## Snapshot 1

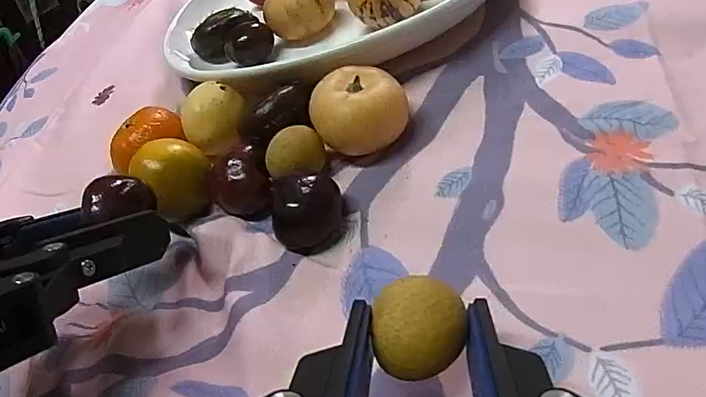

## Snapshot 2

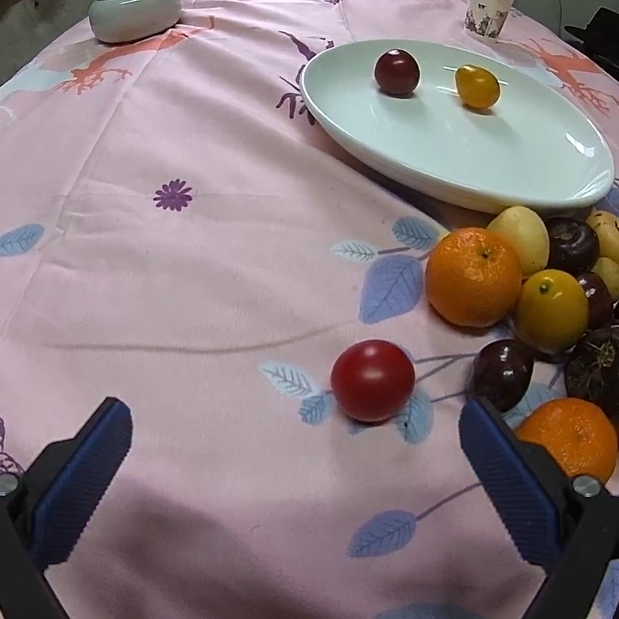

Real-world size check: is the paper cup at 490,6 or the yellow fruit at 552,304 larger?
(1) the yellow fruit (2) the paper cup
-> 2
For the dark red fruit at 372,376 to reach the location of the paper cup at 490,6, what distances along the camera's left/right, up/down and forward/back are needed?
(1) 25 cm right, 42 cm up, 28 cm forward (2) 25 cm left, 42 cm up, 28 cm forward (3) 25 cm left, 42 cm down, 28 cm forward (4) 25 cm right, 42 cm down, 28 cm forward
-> 1
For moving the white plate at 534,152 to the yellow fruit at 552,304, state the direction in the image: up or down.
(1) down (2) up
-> 1
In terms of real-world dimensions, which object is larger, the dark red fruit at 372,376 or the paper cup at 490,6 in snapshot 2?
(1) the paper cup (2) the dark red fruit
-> 1
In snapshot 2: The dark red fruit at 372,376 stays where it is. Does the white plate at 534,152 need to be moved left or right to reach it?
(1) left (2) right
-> 1
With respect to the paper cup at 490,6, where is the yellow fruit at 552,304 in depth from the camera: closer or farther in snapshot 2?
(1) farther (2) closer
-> 2
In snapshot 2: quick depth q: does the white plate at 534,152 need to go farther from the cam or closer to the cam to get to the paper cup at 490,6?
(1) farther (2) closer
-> 1
